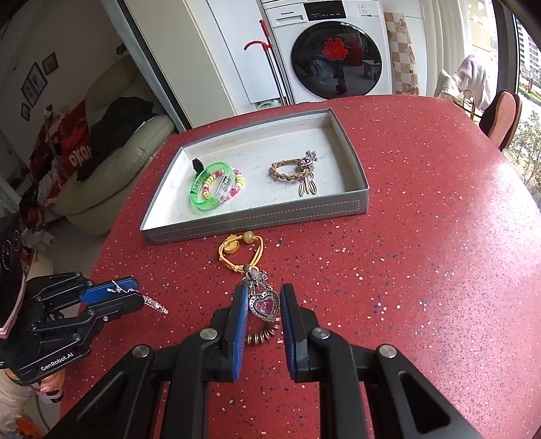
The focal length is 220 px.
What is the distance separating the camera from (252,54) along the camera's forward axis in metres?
1.00

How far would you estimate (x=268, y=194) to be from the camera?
28.8 centimetres

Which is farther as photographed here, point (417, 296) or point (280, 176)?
point (280, 176)

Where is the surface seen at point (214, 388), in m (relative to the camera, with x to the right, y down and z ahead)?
(-0.050, 0.154, 0.156)

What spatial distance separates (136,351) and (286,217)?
201 mm

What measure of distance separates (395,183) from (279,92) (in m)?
0.96

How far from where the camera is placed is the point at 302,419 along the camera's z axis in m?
0.12

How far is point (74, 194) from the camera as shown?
0.96 m

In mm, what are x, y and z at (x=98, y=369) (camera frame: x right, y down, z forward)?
(-239, 203, 184)

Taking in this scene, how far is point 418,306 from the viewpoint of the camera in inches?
6.12

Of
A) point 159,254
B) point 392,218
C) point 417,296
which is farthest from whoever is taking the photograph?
point 159,254

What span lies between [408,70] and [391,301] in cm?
139.7

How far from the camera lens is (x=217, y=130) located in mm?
487

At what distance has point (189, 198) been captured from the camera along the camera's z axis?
336mm

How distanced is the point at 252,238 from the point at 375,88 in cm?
127.5

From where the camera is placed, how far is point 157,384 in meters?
0.06

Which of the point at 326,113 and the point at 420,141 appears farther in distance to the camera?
the point at 326,113

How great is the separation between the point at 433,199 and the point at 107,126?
1539 mm

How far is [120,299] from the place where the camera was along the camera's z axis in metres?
0.14

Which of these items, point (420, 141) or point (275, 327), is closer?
point (275, 327)

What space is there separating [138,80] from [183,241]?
148.8 cm

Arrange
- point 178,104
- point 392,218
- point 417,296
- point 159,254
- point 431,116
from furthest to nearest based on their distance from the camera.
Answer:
point 178,104 → point 431,116 → point 159,254 → point 392,218 → point 417,296

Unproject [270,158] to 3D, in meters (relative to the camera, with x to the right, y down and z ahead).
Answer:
(0.000, -0.094, 0.338)
